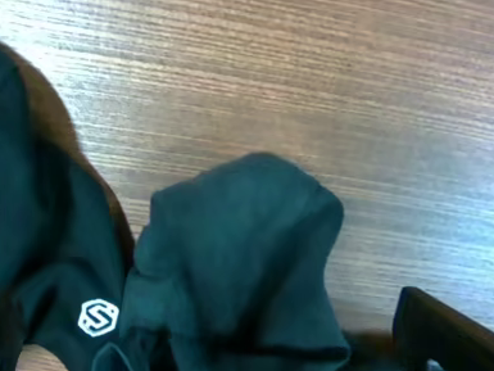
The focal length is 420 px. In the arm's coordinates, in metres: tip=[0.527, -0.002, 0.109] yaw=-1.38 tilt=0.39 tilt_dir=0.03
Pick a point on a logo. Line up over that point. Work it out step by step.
Logo: pixel (99, 312)
Spot straight below the gripper: (194, 215)
Gap right in the image ≈ -0.044 m
Gap up in the image ≈ -0.044 m
Image right, in the arm's axes = (cos(yaw), sin(yaw)) = (cos(-1.38), sin(-1.38)) = (0.190, -0.982)
Image up, in the arm's axes = (-sin(yaw), cos(yaw)) = (0.982, 0.190)
Move = gap right × image right + gap up × image up = -0.044 × (0.190, -0.982) + (-0.044) × (0.982, 0.190) = (-0.052, 0.035) m
Goal = tip + move = (0.527, -0.002) + (-0.052, 0.035) = (0.475, 0.033) m
Length of the move = √((-0.052)² + 0.035²) = 0.063 m
Lined up already (within 0.02 m)? 0.063 ≥ 0.02, so no
